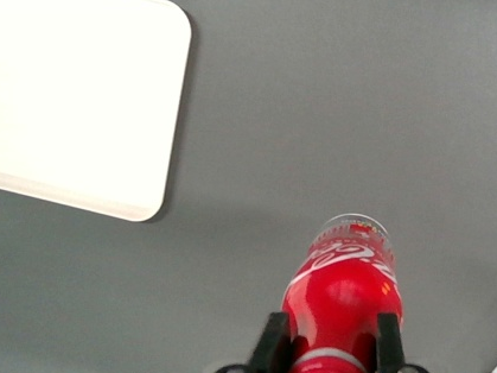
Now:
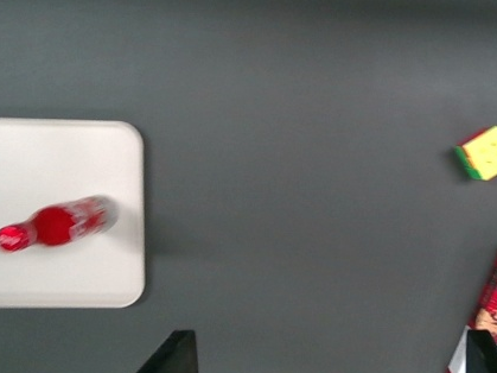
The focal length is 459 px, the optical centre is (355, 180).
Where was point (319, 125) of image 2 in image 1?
[408, 58]
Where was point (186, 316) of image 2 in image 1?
[203, 249]
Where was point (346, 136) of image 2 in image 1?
[438, 78]
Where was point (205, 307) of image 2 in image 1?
[226, 244]
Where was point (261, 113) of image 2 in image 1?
[340, 27]
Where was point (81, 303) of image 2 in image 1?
[87, 207]
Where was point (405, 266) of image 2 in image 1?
[468, 251]
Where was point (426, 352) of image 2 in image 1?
[468, 353]
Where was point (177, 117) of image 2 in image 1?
[238, 10]
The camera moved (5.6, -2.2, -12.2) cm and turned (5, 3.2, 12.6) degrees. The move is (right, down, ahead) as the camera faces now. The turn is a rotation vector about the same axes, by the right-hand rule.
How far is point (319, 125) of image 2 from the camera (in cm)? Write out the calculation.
Match in image 1: (408, 58)
Lens distortion: small
With the camera's turn undone = (408, 58) rotated by (-5, -3.2, -12.6) degrees = (359, 94)
Parallax in x = 359 − 319 = 40 px
Pixels from centre = 359 − 355 = 4 px
Depth = (focal length × move right − pixels from centre × move ahead) ÷ parallax = (459 × 5.6 − 4 × (-12.2)) ÷ 40 = (2570.4 − (-48.8)) ÷ 40 = 2619.2 ÷ 40 = 65.5 cm
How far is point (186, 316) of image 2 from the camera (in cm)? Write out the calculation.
Match in image 1: (203, 249)
Lens distortion: small
With the camera's turn undone = (203, 249) rotated by (-5, -3.2, -12.6) degrees = (195, 328)
Parallax in y = 328 − 316 = 12 px
Pixels from centre = 328 − 180 = 148 px
Depth = (focal length × move down − pixels from centre × move ahead) ÷ parallax = (459 × (-2.2) − 148 × (-12.2)) ÷ 12 = (-1009.8 − (-1805.6)) ÷ 12 = 795.8 ÷ 12 = 66.3 cm
